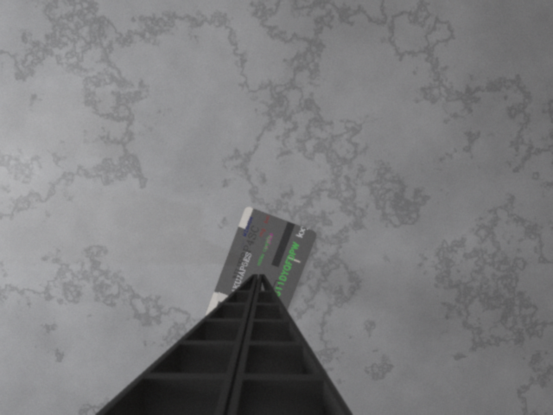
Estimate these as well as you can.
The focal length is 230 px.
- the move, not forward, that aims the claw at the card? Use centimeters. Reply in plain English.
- The gripper is lined up with the card once it moves 0.4 cm right and 0.8 cm up.
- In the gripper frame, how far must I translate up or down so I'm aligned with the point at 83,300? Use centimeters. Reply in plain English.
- In the tool frame, the up-or-down offset from the tool line to the point at 83,300 is 2.4 cm down.
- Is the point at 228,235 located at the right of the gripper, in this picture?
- Nope
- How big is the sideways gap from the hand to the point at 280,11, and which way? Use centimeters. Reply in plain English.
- Measured sideways from the fingers, the position of the point at 280,11 is 1.4 cm right.
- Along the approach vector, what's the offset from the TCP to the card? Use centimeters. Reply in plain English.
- Projected onto the approach axis, the distance from the fingertips to the card comes to 2.1 cm.
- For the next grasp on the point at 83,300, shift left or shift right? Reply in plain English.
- With the gripper as reference, the point at 83,300 sits to the left.
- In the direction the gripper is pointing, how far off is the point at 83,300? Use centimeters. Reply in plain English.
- For the fingertips to be even with the point at 83,300, the arm must advance 1.7 cm.
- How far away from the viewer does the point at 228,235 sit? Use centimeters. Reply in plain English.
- From the look of it, the point at 228,235 is 16.4 cm from the camera.
